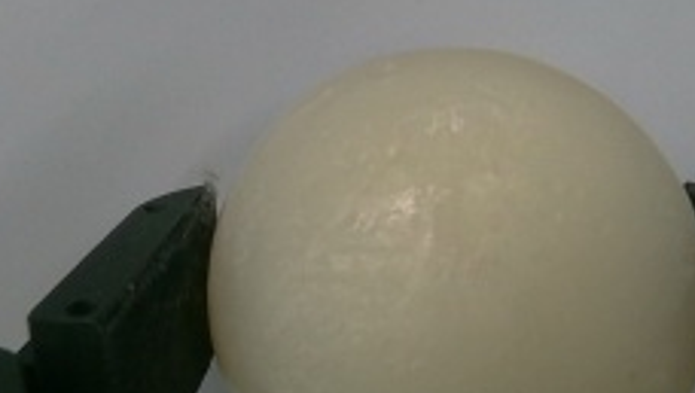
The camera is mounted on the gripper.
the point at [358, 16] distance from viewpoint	135 millimeters
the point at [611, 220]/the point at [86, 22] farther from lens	the point at [86, 22]
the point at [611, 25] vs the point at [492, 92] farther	the point at [611, 25]
